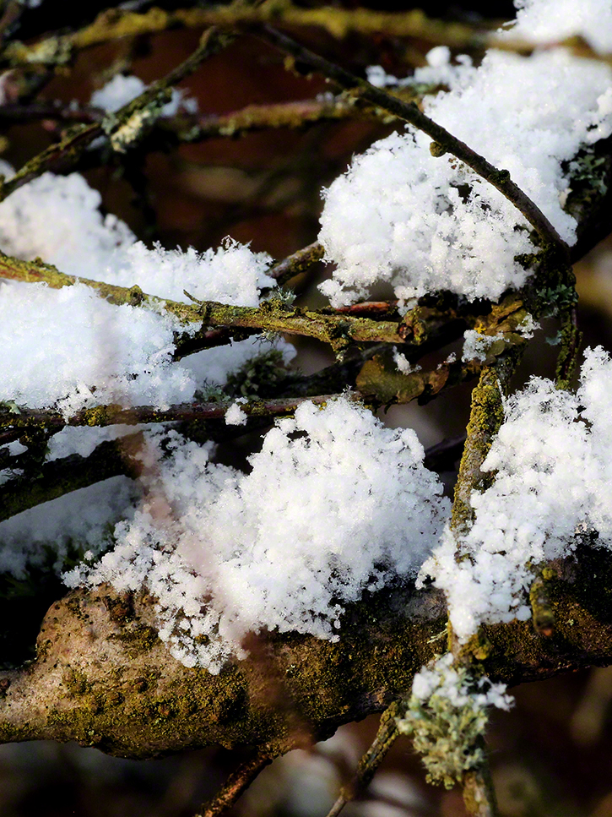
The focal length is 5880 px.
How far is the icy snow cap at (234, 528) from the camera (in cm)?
185.0
